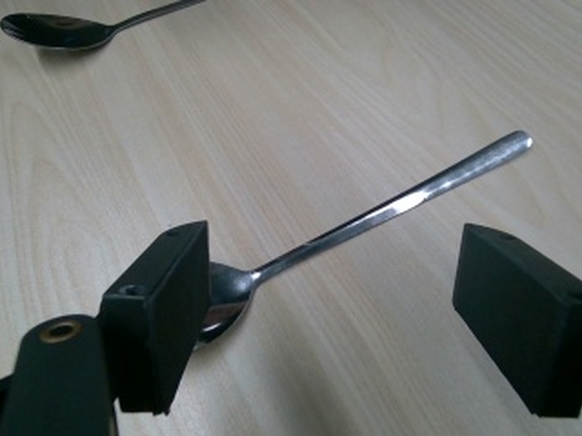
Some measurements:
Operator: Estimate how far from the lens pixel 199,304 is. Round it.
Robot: About 9 centimeters
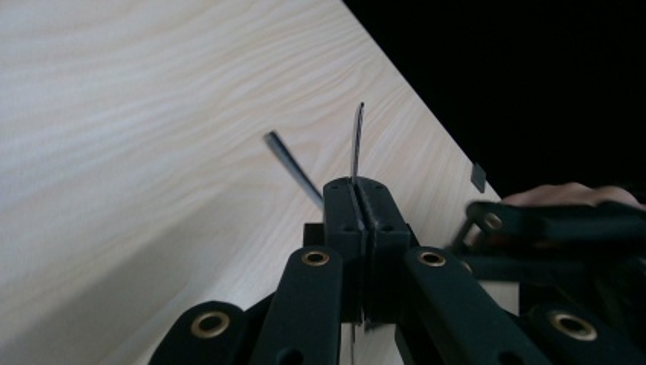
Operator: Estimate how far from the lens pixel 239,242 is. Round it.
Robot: About 16 centimeters
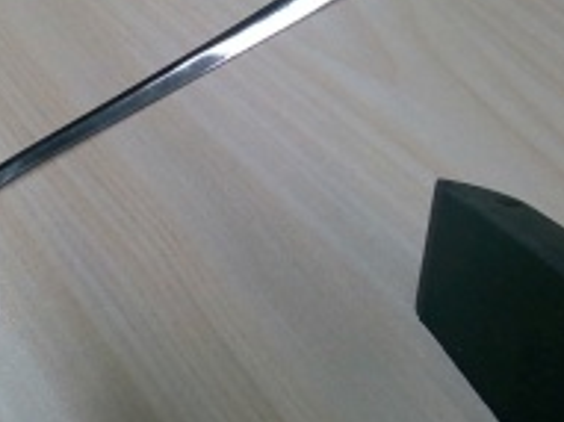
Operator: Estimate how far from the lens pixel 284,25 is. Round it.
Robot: About 19 centimeters
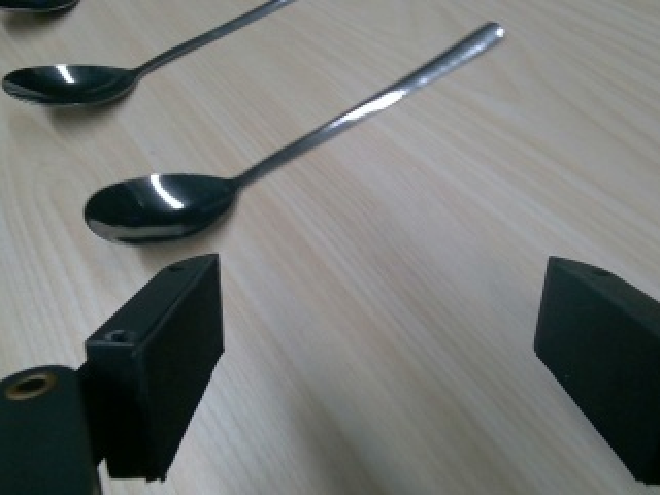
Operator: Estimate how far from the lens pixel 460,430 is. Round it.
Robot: About 12 centimeters
